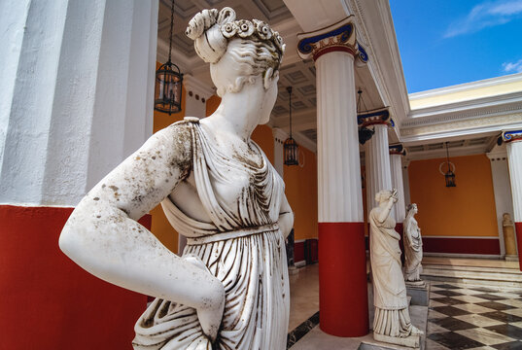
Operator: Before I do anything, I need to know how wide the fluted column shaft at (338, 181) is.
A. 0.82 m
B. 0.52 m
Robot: B. 0.52 m
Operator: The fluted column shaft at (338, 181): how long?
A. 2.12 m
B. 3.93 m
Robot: B. 3.93 m
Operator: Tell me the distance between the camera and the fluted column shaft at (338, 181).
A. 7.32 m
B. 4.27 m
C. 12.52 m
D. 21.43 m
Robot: B. 4.27 m
